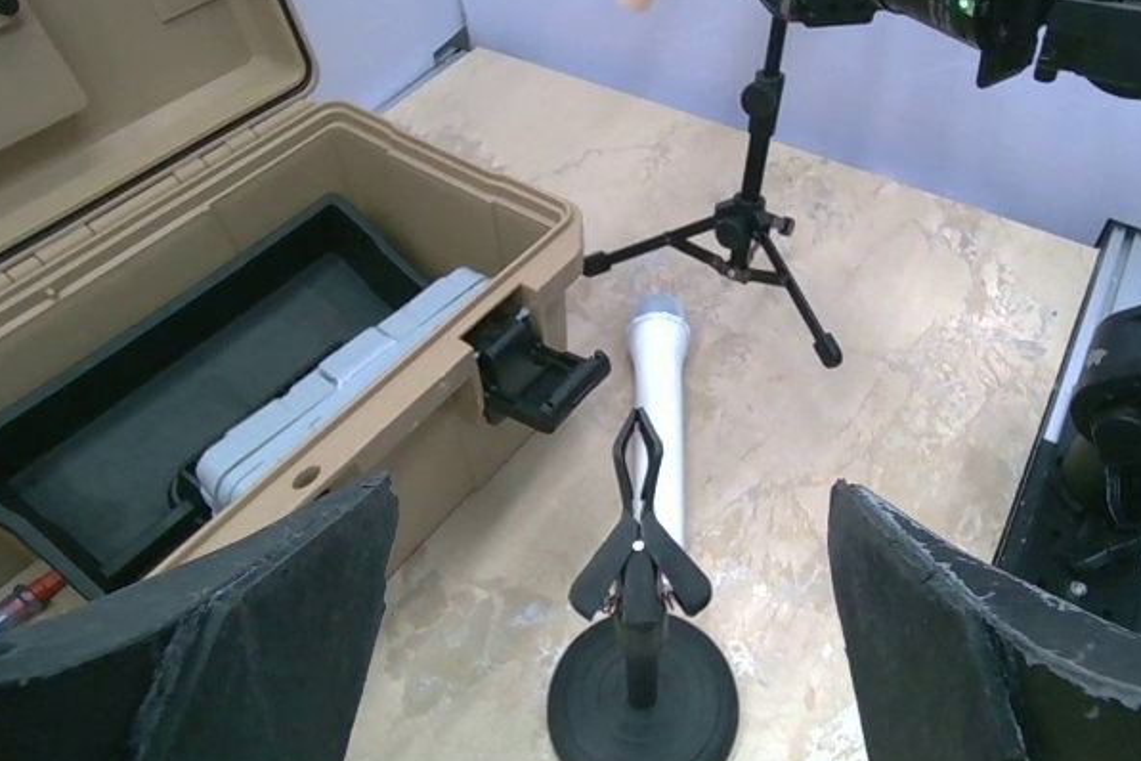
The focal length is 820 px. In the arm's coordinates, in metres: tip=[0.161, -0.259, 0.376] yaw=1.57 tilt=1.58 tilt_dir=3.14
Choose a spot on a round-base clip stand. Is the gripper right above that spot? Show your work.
Round-base clip stand: pixel (641, 691)
Going straight down, the gripper lands: below the image
Gap right in the image ~ -0.006 m
Gap up in the image ~ 0.085 m
Image right, in the arm's axes = (cos(yaw), sin(yaw)) = (cos(1.57), sin(1.57)) = (0.001, 1.000)
Image up, in the arm's axes = (-sin(yaw), cos(yaw)) = (-1.000, 0.001)
Move = gap right * image right + gap up * image up = -0.006 * (0.001, 1.000) + 0.085 * (-1.000, 0.001) = (-0.085, -0.006) m
Target = tip + move = (0.161, -0.259) + (-0.085, -0.006) = (0.076, -0.265) m
Distance to move = sqrt((-0.085)**2 + (-0.006)**2) = 0.085 m
Lined up (within 0.02 m)? 0.085 >= 0.02, so no
